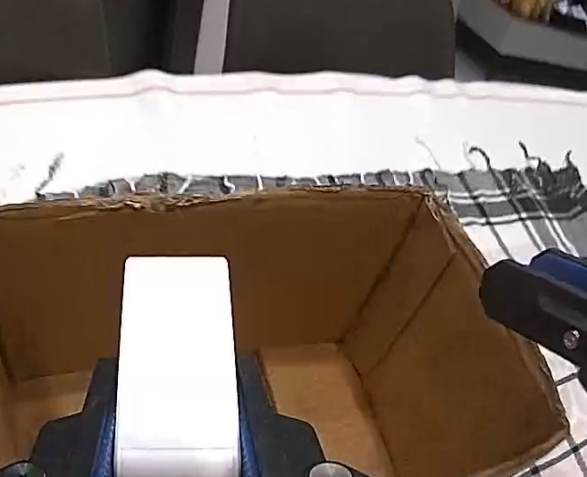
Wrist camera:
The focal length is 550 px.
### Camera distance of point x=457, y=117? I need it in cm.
About 67.8 cm.

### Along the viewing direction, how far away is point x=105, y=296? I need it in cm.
Approximately 25.6 cm.

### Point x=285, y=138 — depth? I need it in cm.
54.4 cm from the camera.

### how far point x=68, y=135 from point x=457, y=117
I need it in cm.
Estimated: 47.2 cm.

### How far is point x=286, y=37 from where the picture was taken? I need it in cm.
The camera is 66.0 cm from point x=286, y=37.

